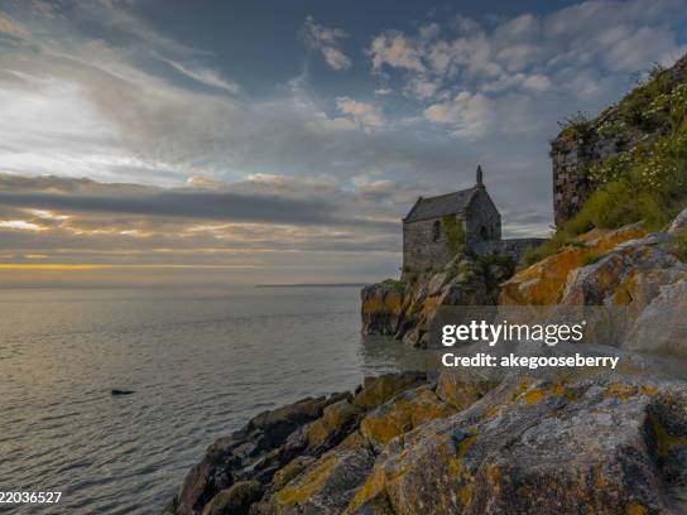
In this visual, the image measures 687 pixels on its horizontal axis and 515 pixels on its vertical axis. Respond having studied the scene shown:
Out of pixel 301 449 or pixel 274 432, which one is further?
pixel 274 432

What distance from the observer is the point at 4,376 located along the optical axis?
87.0 feet

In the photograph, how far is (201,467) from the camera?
1153 cm

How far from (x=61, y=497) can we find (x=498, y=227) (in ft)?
135

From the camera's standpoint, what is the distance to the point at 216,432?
15.6m

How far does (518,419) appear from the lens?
3432 mm

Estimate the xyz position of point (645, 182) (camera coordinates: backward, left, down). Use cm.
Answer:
(-948, -736, -182)

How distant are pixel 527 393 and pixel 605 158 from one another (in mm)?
12323

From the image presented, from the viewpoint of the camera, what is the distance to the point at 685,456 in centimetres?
276

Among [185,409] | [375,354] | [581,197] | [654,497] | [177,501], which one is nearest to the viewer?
[654,497]

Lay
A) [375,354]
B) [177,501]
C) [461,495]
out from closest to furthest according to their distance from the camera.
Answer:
[461,495] → [177,501] → [375,354]

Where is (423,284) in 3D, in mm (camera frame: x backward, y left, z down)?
(-37936, -7679, 2590)

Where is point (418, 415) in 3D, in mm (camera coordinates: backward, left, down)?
(-7764, -1473, 3089)

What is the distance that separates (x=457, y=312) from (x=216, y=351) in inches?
777

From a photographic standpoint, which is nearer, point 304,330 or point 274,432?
point 274,432

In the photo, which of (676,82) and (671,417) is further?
(676,82)

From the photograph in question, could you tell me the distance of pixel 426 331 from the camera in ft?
108

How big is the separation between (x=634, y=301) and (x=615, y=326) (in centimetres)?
43

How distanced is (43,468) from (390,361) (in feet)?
63.4

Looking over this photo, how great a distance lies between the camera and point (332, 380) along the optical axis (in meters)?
23.0

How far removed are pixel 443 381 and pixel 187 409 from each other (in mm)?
14254

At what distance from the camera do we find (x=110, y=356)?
3262 centimetres

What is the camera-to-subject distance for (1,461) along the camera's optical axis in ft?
46.0
